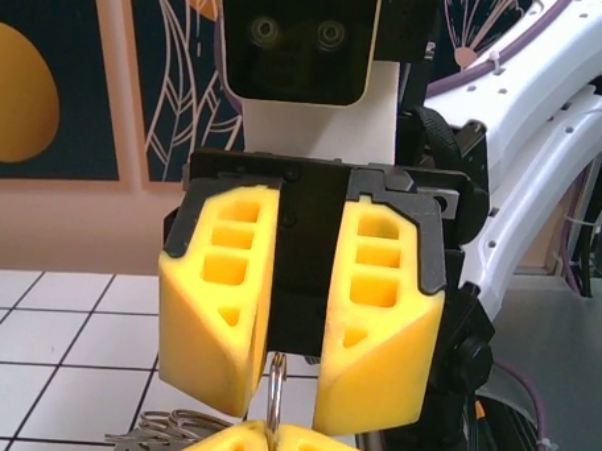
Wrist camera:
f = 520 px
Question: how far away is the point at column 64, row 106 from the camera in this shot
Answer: 66.9 cm

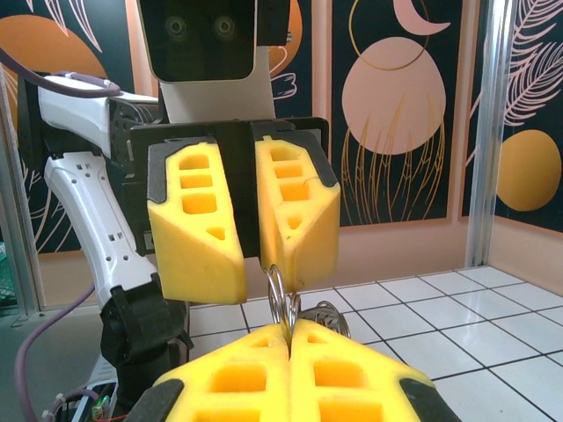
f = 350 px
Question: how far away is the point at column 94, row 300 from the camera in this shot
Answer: 67.9 cm

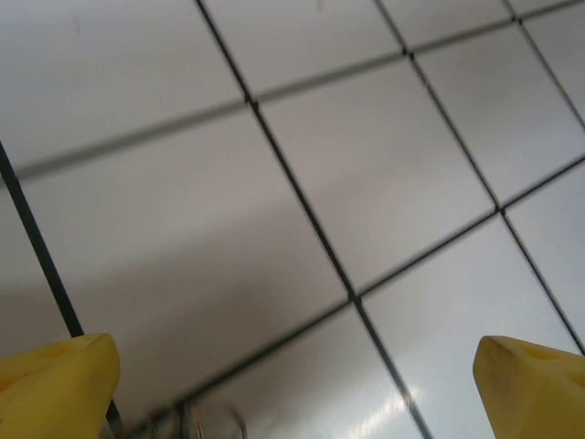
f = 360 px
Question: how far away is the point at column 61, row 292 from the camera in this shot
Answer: 12.6 cm

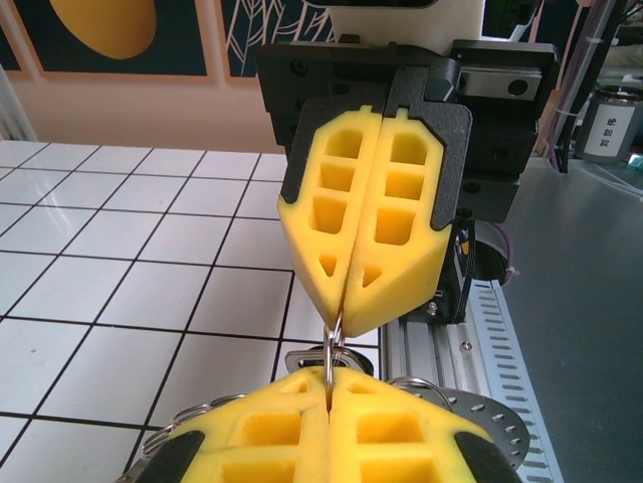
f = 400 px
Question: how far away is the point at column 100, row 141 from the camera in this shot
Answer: 78.9 cm

